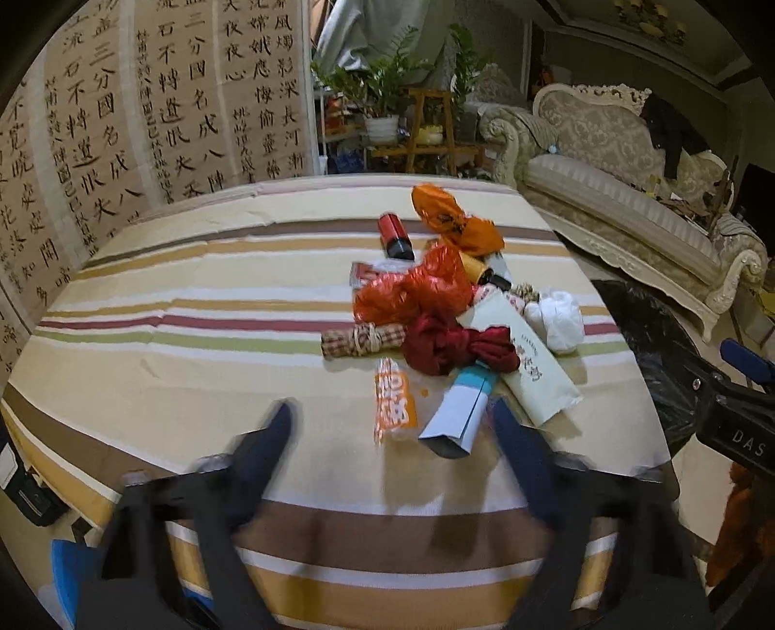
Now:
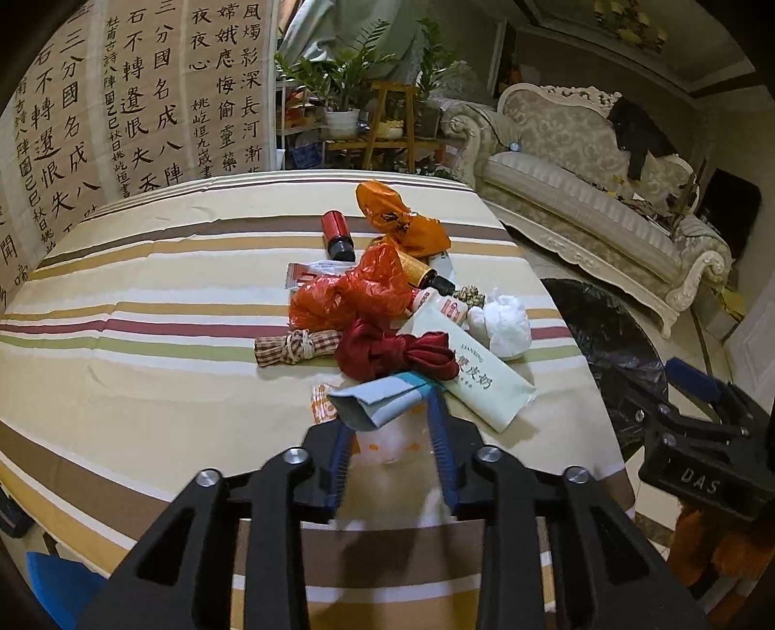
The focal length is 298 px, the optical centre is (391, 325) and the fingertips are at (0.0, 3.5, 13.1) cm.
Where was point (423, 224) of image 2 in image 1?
[478, 225]
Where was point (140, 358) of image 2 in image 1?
[200, 352]
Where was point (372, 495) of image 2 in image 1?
[430, 482]
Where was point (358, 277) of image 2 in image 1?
[422, 274]
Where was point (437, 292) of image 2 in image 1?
[497, 288]
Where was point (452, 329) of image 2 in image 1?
[514, 322]
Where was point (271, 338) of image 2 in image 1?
[339, 332]
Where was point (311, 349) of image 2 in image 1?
[378, 342]
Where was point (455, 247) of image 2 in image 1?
[508, 247]
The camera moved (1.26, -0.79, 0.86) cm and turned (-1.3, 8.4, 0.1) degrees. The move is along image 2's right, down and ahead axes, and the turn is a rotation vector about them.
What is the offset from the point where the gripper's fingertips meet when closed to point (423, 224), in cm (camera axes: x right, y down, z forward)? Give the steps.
Match in image 1: (478, 225)
Lens distortion: too large to triangulate
Depth by eye ≈ 23.1 cm
Right of the camera ≈ 2.6 cm
Down from the camera ≈ -8.2 cm
From the fingertips = (right, down, depth) - fingertips = (2.6, -8.2, 23.1) - (0.0, 3.5, 13.1) = (2.6, -11.7, 10.0) cm
Would closing now pinch that exact spot? no
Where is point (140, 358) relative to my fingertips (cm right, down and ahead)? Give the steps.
Match in image 1: (200, 352)
Lens distortion: too large to triangulate
Depth by eye ≈ 15.6 cm
Right of the camera ≈ -18.0 cm
Down from the camera ≈ 2.4 cm
From the fingertips = (right, down, depth) - fingertips = (-18.0, 2.4, 15.6) - (0.0, 3.5, 13.1) = (-18.0, -1.1, 2.5) cm
Would closing now pinch that exact spot? no
